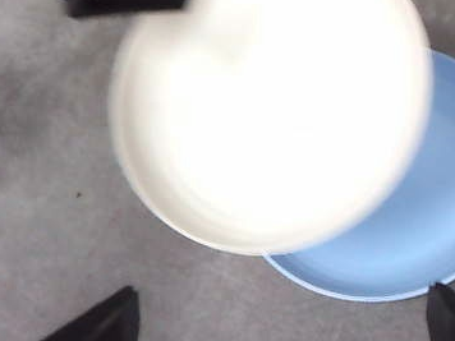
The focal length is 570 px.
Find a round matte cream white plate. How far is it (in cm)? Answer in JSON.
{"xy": [270, 102], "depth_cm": 36.4}
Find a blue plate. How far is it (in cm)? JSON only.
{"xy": [449, 211], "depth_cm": 39.5}
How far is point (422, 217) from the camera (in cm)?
39.8
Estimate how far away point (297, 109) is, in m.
0.360
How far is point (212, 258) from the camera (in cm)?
42.4
